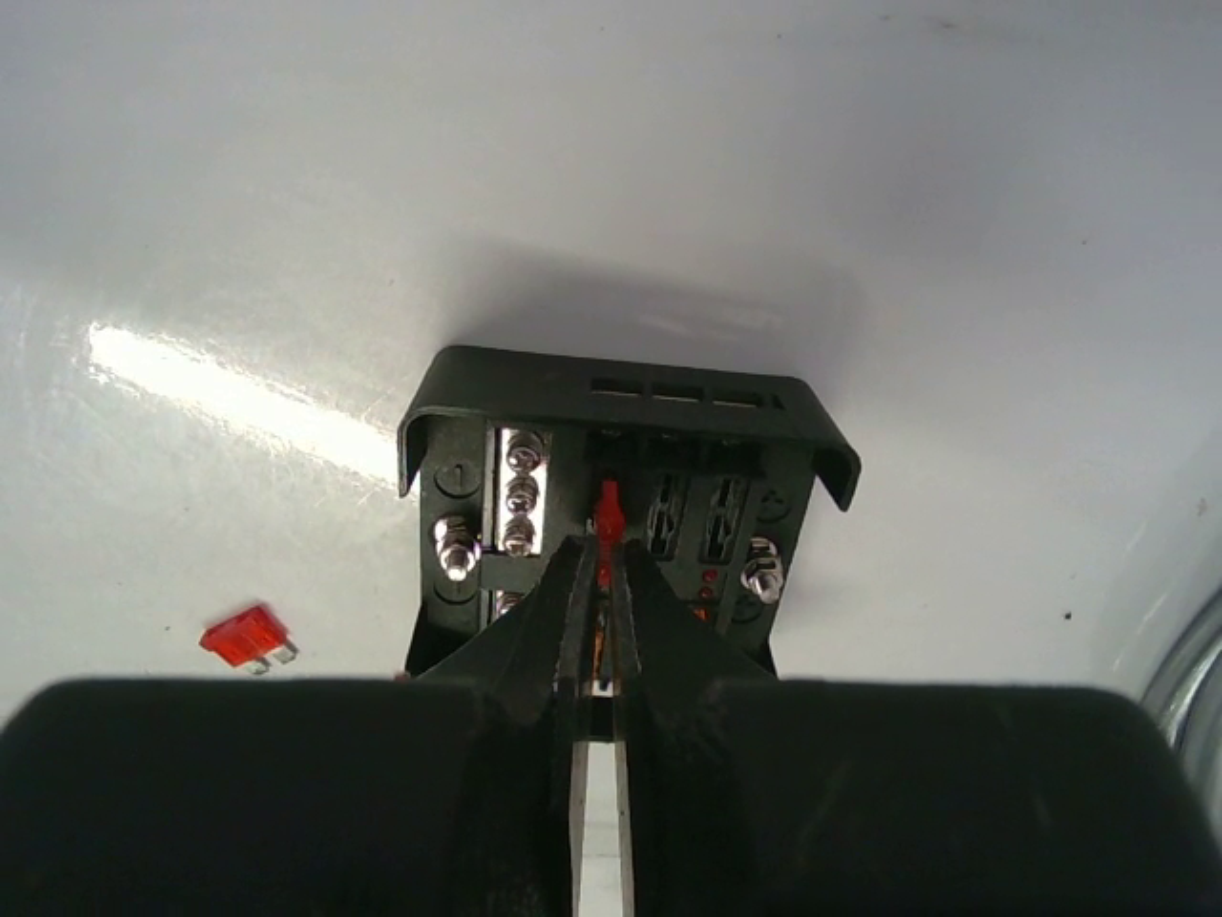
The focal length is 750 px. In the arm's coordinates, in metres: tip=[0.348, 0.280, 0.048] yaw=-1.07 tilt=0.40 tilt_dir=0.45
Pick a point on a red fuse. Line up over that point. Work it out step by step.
Red fuse: pixel (252, 635)
Where the gripper would land: (588, 532)
Gap right in the picture ≈ -0.090 m
Gap up in the picture ≈ -0.046 m
Picture right, in the arm's axes = (cos(yaw), sin(yaw)) = (cos(-1.07), sin(-1.07)) = (0.480, -0.877)
Picture up, in the arm's axes = (-sin(yaw), cos(yaw)) = (0.877, 0.480)
Move = gap right · picture right + gap up · picture up = -0.090 · (0.480, -0.877) + (-0.046) · (0.877, 0.480) = (-0.084, 0.057) m
Target = tip + move = (0.348, 0.280) + (-0.084, 0.057) = (0.264, 0.337) m
Distance to move = √((-0.084)² + 0.057²) = 0.102 m
Lined up before the move (within 0.02 m)? 0.102 ≥ 0.02, so no
